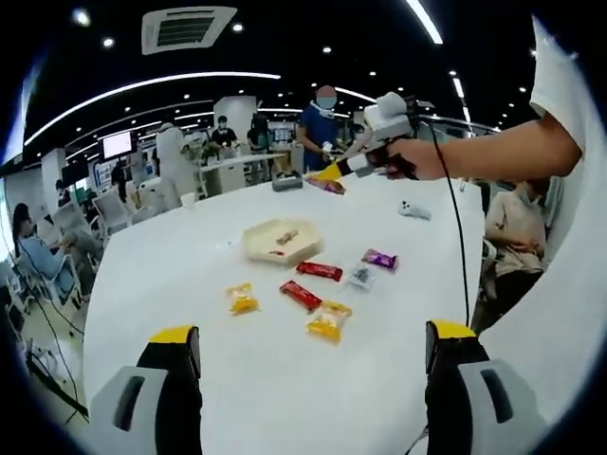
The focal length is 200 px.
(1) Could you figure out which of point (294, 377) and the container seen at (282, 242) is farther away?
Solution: container seen at (282, 242)
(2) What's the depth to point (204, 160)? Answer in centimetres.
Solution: 274.9
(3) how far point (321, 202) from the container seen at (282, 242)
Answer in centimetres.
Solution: 36.2
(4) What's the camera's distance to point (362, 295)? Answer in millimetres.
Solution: 354
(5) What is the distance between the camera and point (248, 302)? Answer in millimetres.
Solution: 325
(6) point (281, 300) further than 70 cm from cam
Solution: no
